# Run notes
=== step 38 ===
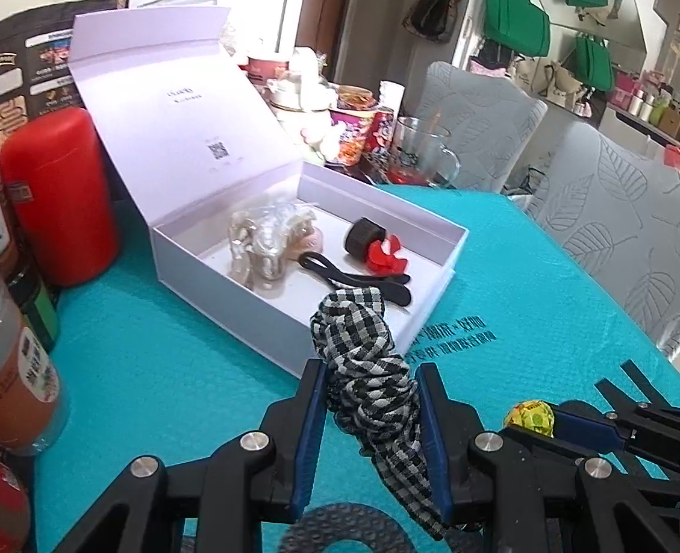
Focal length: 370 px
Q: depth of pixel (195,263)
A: 27.0cm
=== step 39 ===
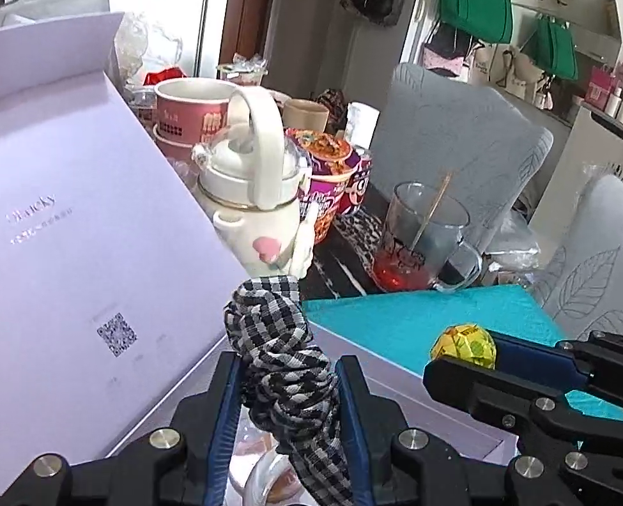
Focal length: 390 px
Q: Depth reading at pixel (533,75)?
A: 193.4cm
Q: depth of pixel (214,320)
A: 24.7cm
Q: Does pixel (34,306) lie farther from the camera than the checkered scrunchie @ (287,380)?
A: Yes
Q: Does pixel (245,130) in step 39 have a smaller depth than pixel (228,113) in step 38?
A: Yes
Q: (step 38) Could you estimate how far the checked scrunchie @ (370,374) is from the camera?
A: 10.4cm
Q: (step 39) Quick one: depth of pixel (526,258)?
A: 154.4cm
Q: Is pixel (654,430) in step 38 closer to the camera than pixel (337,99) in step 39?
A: Yes
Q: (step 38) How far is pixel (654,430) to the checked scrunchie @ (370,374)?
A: 15.8cm
